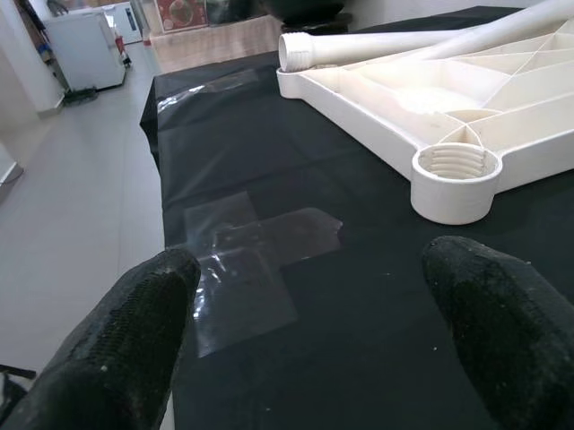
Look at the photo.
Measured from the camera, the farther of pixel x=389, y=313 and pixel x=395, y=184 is pixel x=395, y=184.
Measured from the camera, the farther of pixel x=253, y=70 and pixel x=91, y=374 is pixel x=253, y=70.
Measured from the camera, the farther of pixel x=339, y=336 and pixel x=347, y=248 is pixel x=347, y=248.
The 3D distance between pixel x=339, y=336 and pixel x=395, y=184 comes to 6.2 in.
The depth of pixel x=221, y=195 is 13.5 in.
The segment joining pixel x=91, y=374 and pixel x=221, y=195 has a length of 11.5 in.
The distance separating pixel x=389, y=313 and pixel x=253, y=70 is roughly 24.4 in.
